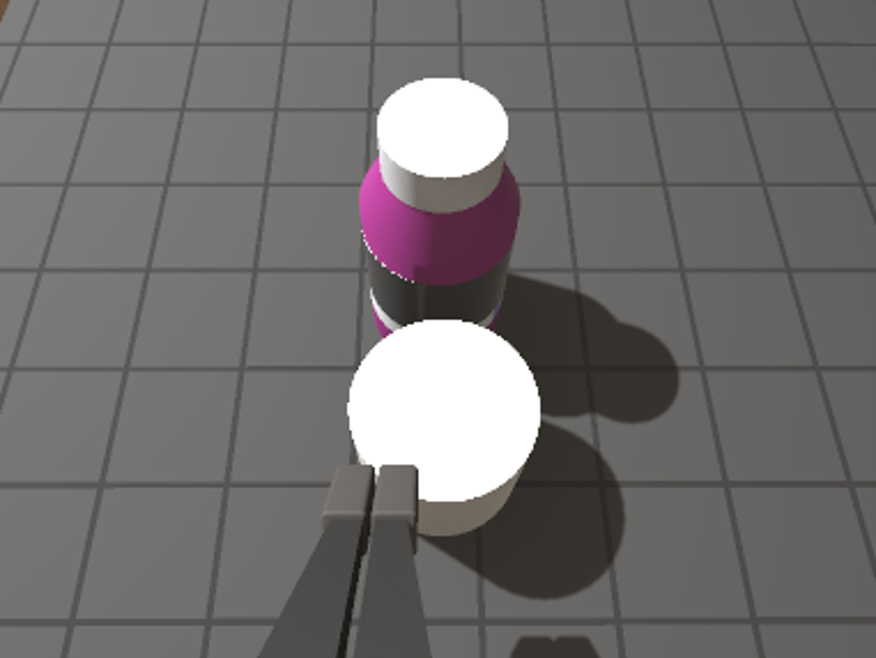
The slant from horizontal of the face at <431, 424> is 0°.
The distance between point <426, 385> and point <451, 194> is 4.9cm.
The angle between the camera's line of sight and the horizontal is 64°.
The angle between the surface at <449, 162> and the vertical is 90°.
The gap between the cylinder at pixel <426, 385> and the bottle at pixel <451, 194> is 0.6cm.
